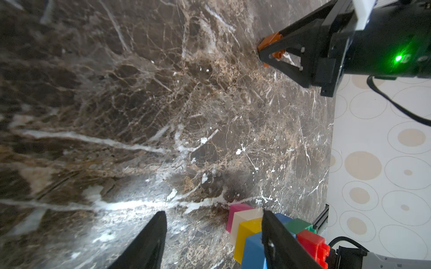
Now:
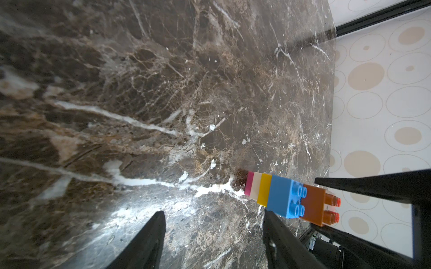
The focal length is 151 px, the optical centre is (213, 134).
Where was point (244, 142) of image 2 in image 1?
[238, 152]
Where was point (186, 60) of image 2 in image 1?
[175, 73]
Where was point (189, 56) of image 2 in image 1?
[177, 68]
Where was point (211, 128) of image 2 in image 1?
[202, 142]
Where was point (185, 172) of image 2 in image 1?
[174, 189]
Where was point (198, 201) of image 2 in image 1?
[188, 217]
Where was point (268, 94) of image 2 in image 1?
[265, 100]
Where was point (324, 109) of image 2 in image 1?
[326, 109]
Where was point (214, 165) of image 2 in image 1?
[206, 178]
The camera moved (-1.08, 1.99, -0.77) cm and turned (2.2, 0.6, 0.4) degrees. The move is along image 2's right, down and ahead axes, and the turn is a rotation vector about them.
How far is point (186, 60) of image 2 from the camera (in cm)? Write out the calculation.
Match in image 1: (175, 73)
Lens distortion: small, but non-square pixels can throw off triangulation
Estimated depth: about 14.5 cm
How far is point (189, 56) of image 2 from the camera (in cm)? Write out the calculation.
Match in image 1: (177, 68)
Lens distortion: small, but non-square pixels can throw off triangulation
Estimated depth: about 14.7 cm
